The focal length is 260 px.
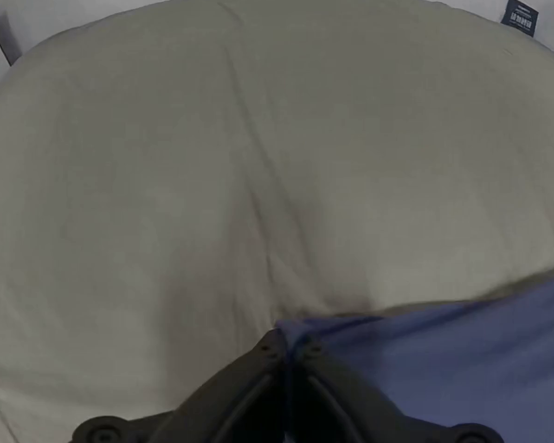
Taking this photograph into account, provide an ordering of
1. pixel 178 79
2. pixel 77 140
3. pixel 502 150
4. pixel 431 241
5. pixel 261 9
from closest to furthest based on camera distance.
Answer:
pixel 431 241 < pixel 502 150 < pixel 77 140 < pixel 178 79 < pixel 261 9

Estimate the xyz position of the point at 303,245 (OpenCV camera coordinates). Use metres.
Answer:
(0.013, 0.012, 0.127)

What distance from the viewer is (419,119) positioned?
17.5 centimetres

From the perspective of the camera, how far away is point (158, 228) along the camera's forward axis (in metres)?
0.136

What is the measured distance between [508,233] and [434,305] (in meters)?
0.078

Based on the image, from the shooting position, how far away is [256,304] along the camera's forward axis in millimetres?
115

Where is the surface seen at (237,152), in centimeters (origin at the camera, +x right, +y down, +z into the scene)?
(-2.5, -4.3, 16.0)

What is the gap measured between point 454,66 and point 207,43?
296 millimetres

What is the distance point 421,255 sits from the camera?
12.1 cm

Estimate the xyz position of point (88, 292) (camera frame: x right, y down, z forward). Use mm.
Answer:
(-105, 39, 119)

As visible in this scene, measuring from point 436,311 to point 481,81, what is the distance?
0.936ft

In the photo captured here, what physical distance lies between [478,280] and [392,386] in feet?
0.238

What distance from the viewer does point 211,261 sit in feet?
0.412

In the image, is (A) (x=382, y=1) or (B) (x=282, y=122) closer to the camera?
(B) (x=282, y=122)

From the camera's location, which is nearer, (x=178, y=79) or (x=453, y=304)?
(x=453, y=304)

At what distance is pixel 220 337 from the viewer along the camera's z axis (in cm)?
10.8

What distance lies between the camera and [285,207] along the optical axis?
0.455 feet

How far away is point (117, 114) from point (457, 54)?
41.4 cm

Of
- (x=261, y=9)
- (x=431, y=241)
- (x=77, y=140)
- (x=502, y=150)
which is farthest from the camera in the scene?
(x=261, y=9)

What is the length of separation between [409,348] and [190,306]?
10.8cm

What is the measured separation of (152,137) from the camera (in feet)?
0.572

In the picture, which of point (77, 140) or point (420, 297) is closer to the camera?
point (420, 297)

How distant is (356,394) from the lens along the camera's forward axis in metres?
0.062
